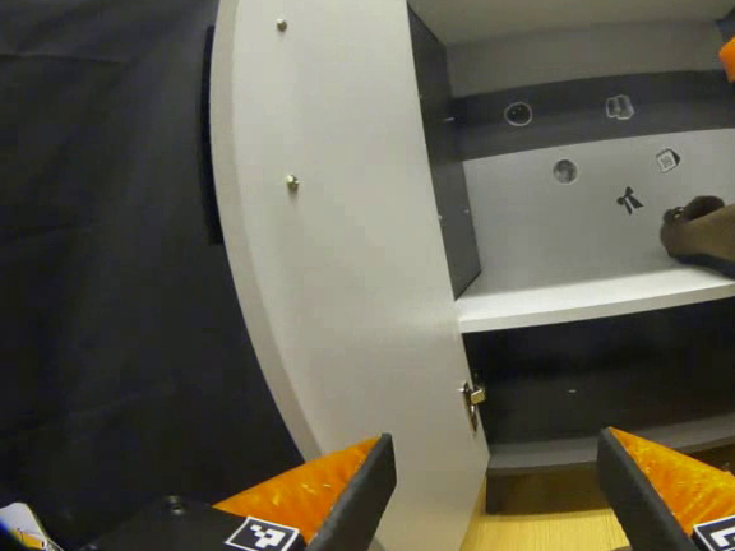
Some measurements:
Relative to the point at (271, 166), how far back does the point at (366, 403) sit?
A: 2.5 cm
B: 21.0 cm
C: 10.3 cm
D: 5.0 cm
D
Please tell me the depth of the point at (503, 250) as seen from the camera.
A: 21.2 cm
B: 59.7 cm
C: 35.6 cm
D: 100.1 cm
B
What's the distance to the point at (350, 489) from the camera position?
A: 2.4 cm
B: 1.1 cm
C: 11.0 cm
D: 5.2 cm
C
